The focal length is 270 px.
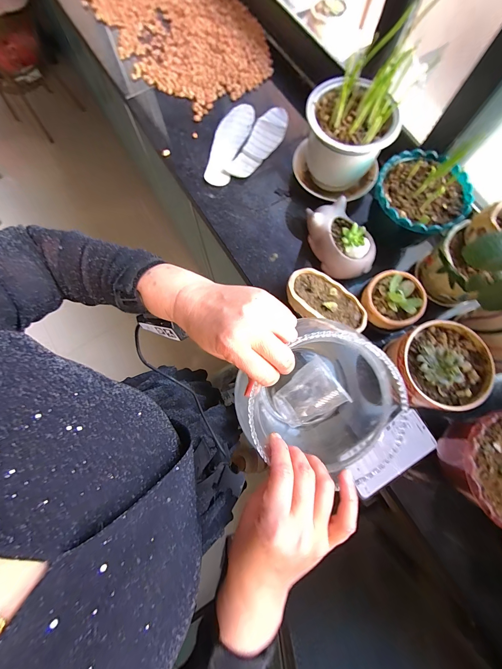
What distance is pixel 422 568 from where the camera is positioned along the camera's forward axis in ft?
2.147

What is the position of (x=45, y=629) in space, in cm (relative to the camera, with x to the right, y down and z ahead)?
(-11.2, 16.1, 14.4)

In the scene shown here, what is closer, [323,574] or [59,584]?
[59,584]

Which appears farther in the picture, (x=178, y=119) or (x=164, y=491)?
(x=178, y=119)

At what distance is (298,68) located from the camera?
24.46 inches

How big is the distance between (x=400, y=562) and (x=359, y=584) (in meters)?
0.124

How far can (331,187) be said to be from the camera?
530mm

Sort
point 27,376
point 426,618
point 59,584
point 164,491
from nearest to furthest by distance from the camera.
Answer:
point 59,584
point 27,376
point 164,491
point 426,618

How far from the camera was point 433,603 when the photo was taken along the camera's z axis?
1.877 ft

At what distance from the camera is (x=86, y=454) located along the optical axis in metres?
0.191

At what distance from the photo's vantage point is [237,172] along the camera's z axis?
0.563 meters

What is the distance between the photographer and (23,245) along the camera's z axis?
27.0cm

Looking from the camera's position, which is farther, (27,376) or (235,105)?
(235,105)

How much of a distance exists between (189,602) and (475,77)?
0.698 meters

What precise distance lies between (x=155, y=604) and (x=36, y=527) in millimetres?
98

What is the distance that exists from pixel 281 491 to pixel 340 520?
0.054m

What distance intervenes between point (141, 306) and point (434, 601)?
2.779 ft

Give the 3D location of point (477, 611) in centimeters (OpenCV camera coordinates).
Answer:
(44.4, 54.2, 51.9)

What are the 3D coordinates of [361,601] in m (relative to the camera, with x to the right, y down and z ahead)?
(0.273, 0.659, 0.654)

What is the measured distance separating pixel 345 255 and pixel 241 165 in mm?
310

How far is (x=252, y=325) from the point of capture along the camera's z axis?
220 millimetres

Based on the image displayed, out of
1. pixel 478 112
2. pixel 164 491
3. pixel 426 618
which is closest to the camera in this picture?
pixel 164 491

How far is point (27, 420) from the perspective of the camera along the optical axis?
17.7 centimetres
